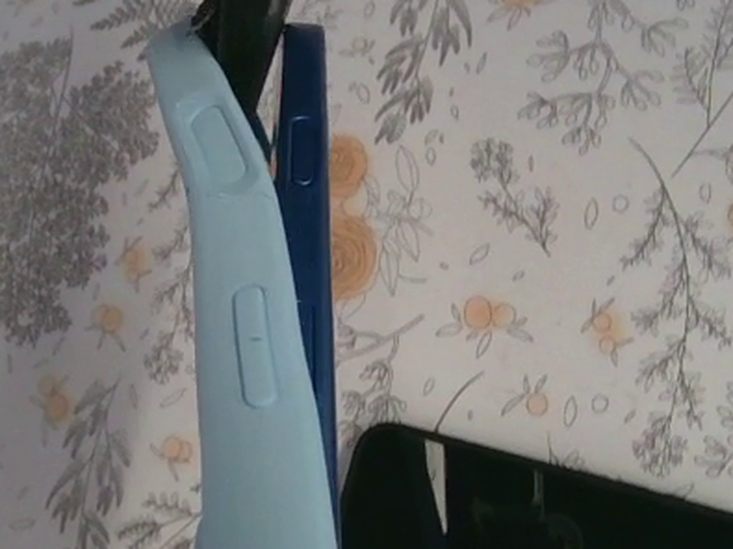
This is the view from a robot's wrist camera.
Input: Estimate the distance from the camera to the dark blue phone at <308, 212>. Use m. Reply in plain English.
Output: The dark blue phone at <308, 212> sits about 0.108 m away.
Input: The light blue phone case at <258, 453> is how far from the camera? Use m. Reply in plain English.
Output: 0.075 m, roughly.
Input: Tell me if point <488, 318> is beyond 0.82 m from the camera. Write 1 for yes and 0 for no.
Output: 0
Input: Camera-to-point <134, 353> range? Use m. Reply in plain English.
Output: Estimated at 0.350 m.
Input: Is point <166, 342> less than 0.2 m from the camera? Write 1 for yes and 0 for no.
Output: 0
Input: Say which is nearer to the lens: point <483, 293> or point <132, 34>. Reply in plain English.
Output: Closer: point <483, 293>
